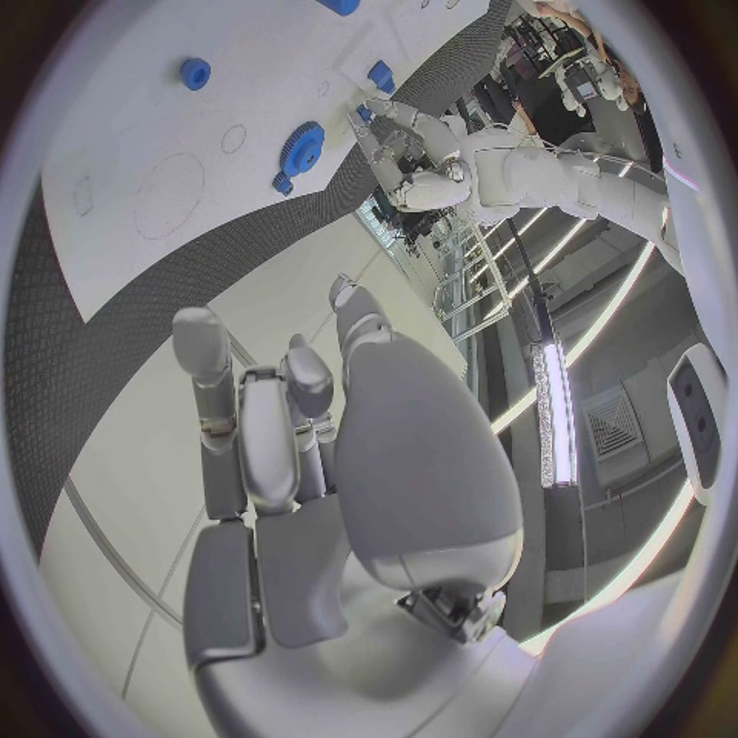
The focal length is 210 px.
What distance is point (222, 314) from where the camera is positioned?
2.445ft

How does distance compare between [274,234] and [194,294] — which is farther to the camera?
[274,234]

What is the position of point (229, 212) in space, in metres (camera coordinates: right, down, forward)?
(-0.151, -0.143, 0.183)

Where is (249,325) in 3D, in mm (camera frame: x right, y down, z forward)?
(-482, -149, 809)

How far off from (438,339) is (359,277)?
60.8 centimetres

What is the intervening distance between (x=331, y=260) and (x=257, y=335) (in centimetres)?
45.7

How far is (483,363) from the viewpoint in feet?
8.40

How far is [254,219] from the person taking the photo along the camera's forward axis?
9.46 inches

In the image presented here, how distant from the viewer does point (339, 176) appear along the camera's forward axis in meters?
0.35

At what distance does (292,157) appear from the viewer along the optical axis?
0.18 m

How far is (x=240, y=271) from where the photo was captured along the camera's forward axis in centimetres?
32.4

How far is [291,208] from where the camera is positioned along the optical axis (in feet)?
1.02

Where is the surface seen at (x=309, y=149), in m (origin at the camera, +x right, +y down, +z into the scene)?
(-0.059, -0.199, 0.181)

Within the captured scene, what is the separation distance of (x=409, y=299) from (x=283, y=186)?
1044 millimetres

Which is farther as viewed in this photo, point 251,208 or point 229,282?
point 229,282

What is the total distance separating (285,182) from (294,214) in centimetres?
14.8

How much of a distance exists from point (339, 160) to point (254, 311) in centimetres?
68.6

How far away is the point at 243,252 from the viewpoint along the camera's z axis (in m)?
0.28

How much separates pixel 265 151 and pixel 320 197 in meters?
0.24

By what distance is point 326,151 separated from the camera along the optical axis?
23.6cm

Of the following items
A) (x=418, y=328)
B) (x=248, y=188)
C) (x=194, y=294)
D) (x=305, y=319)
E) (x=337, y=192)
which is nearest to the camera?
(x=248, y=188)

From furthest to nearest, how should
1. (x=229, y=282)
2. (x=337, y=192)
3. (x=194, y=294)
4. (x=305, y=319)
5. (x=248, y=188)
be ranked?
(x=305, y=319)
(x=337, y=192)
(x=229, y=282)
(x=194, y=294)
(x=248, y=188)
